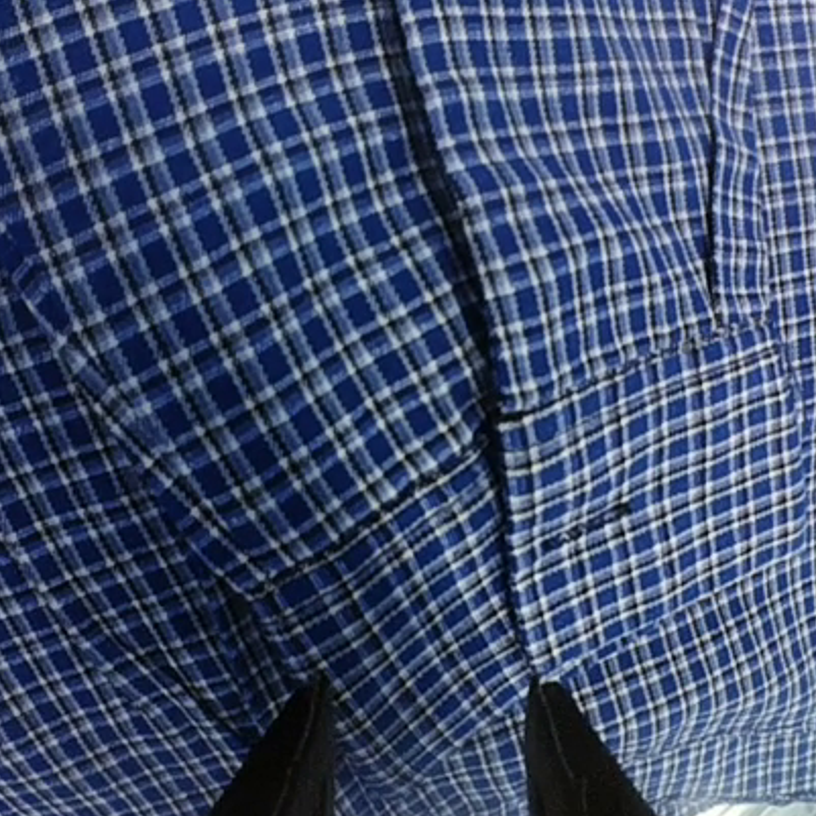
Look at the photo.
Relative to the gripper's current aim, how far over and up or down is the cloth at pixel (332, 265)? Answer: Aligning the claw with the cloth at pixel (332, 265) in the gripper's own frame takes 0.5 inches to the left and 2.4 inches up.
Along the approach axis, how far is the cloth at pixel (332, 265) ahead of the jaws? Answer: In the gripper's forward direction, the gap from the tips to the cloth at pixel (332, 265) measures 0.9 inches.
